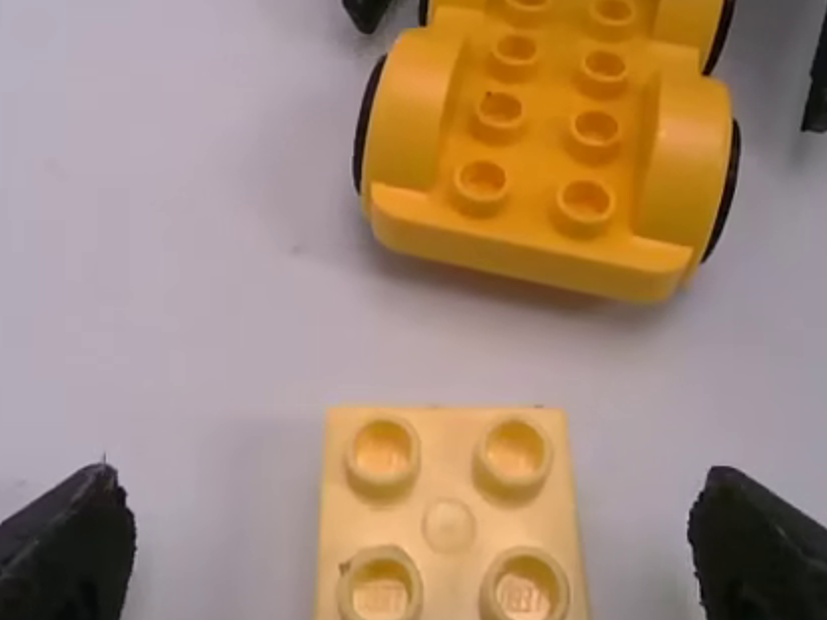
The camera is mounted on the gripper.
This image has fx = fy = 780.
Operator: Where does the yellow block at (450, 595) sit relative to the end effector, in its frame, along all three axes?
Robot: 0.5 cm right; 0.3 cm down; 1.0 cm back
